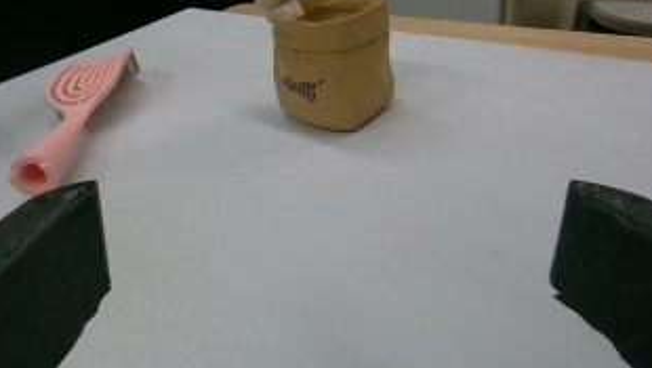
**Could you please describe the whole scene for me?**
A pink hairbrush lies on the left side of a white tabletop, and a tan pouch-like container with dark lettering stands toward the back. Two dark gripper fingers reach in from the left and right edges. Behind the table there is a strip of light wood and some blurry objects.

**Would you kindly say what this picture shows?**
It shows a gripper's view of a white table with a pink hairbrush and a tan pouch-like container on it.

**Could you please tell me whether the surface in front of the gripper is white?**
Yes, it's white or very pale.

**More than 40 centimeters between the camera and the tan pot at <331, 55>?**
no

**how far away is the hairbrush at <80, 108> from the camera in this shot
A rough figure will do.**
The hairbrush at <80, 108> sits about 35 centimeters away.

